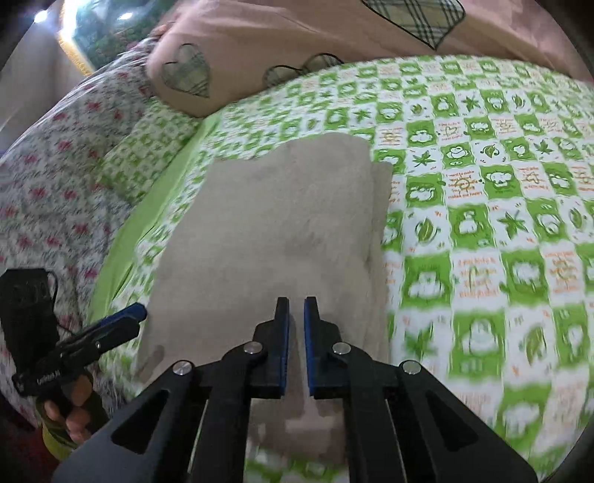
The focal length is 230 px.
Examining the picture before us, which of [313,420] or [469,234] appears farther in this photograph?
[469,234]

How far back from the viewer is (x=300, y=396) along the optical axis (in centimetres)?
11.0

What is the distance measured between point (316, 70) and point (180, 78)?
1.334 feet

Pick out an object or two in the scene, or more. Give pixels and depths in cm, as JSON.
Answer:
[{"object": "pillow", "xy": [144, 148], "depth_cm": 53.6}]

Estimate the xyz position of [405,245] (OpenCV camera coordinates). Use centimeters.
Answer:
(9.0, -0.1, 17.1)

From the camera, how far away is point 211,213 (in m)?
0.22

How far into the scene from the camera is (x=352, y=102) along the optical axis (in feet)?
0.97

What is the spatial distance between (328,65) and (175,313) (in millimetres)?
508

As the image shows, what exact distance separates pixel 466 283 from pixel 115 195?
32.04 inches

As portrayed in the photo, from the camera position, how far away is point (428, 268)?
0.15 metres

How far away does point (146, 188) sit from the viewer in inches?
22.10

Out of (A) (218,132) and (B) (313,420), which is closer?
(B) (313,420)

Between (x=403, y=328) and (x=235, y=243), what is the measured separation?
14.6 cm

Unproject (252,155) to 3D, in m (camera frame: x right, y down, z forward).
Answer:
(-0.070, -0.151, 0.356)

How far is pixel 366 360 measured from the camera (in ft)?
0.23

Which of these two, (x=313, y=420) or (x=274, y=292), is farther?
(x=274, y=292)

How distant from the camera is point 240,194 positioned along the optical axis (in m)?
0.22

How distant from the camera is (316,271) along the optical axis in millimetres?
149
